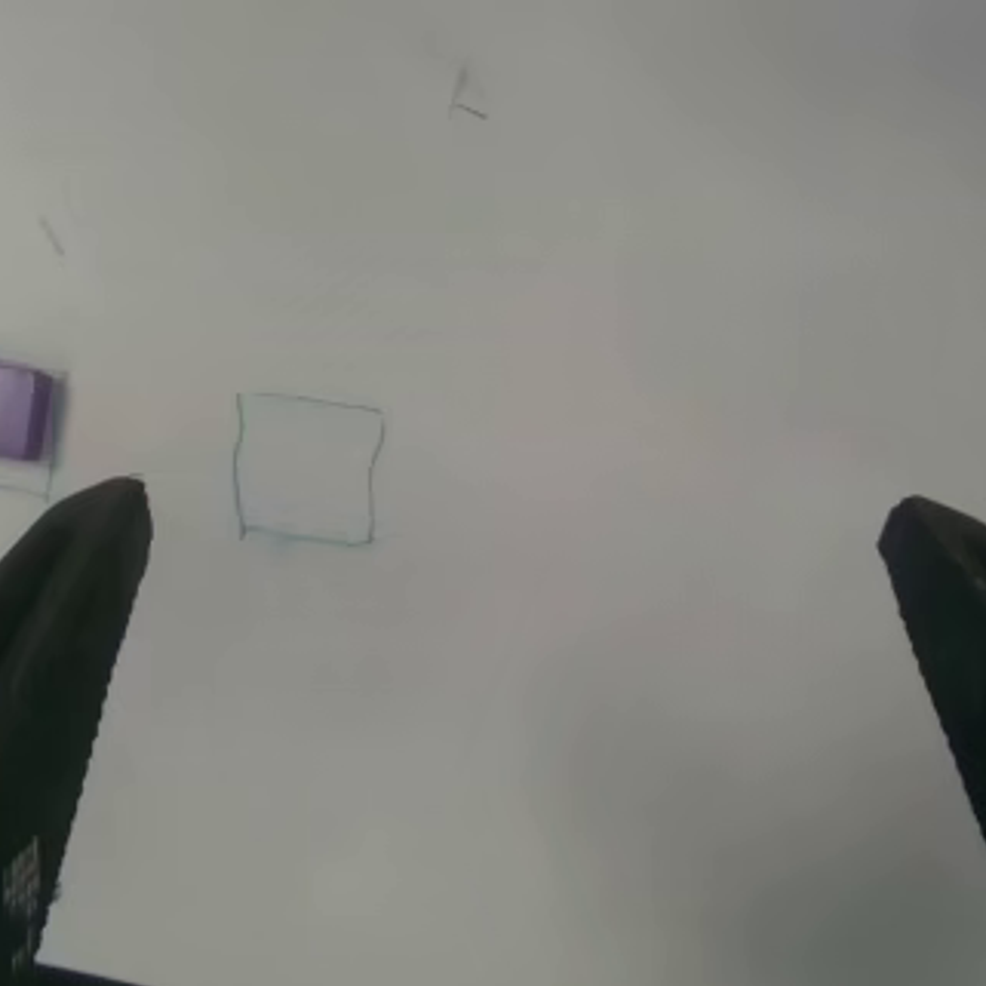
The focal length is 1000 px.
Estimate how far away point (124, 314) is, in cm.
33.6
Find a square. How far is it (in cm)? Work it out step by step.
Location: (311, 440)
Opposite edges: (299, 538), (313, 400)
Size in pixels = √((313 - 299)² + (538 - 400)²) = 139 px
True size ≈ 4.7 cm
Depth = focal length · true size / size in pixels = 1000 · 4.7 / 139 = 33.8 cm
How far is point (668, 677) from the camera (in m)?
0.356
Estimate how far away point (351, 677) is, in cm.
34.9
